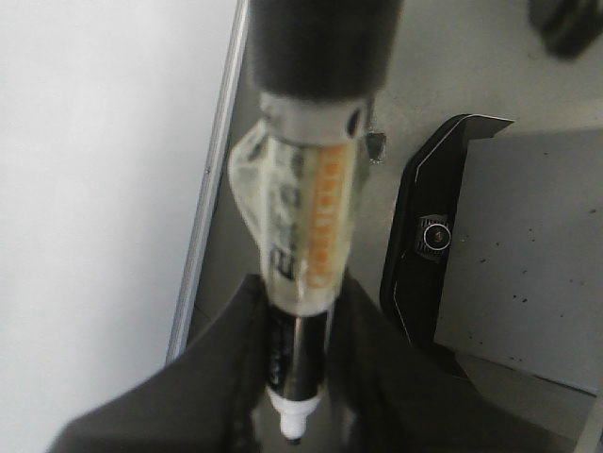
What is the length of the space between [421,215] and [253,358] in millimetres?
850

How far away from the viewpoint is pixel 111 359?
346 millimetres

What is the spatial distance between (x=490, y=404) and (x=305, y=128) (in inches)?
1.95

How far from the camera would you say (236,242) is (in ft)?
3.455

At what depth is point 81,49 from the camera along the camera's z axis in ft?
0.969

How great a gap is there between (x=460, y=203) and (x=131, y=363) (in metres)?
0.636

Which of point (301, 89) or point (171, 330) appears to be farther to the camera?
point (171, 330)

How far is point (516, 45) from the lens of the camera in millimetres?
1039

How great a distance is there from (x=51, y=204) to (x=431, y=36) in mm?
960

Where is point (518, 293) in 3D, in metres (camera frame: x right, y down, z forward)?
(0.288, 0.116, 0.619)

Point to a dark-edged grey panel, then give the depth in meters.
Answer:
(509, 245), 0.658 meters

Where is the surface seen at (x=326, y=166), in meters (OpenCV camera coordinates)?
(0.004, -0.006, 0.074)

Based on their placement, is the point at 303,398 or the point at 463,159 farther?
the point at 463,159

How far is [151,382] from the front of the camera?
0.230 ft

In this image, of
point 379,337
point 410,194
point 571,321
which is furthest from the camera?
point 410,194

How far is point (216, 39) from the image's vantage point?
1.273 feet

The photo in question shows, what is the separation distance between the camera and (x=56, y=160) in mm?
293

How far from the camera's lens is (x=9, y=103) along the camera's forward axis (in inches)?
10.49
